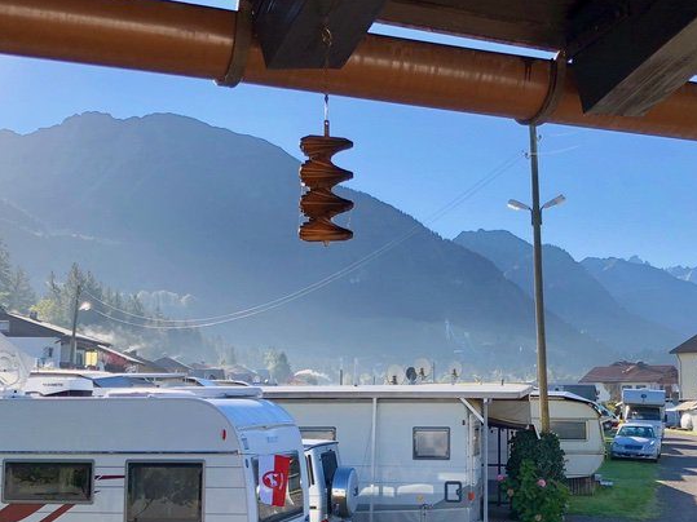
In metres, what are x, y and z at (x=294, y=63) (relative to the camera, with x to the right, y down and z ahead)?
(-0.19, -0.71, 3.36)

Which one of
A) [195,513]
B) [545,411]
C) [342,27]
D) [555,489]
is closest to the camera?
[342,27]

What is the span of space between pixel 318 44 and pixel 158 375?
1119cm

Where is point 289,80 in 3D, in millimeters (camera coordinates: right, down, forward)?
(-217, -678, 3530)

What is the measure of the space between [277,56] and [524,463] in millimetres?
17132

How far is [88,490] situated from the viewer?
32.0 ft

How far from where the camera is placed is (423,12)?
148 inches

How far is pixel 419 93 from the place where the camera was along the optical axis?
3637 millimetres

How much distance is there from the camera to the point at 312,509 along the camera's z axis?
15.4 metres

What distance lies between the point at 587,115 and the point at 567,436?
23116 millimetres

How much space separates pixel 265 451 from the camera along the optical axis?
32.7ft

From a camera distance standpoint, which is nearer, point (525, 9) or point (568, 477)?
point (525, 9)

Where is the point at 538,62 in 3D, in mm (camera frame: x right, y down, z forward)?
(788, -818, 3769)

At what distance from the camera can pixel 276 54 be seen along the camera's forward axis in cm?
332

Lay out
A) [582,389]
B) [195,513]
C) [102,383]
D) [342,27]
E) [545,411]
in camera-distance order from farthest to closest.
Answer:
[582,389]
[545,411]
[102,383]
[195,513]
[342,27]

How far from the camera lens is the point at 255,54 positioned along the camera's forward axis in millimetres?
3434

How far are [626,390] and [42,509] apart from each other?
55275 millimetres

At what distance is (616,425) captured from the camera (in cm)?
4856

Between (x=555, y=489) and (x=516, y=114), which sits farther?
(x=555, y=489)

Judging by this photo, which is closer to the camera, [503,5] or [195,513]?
[503,5]

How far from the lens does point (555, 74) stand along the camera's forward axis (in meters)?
3.79

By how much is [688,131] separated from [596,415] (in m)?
23.3

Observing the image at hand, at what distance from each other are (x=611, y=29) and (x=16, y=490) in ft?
27.7
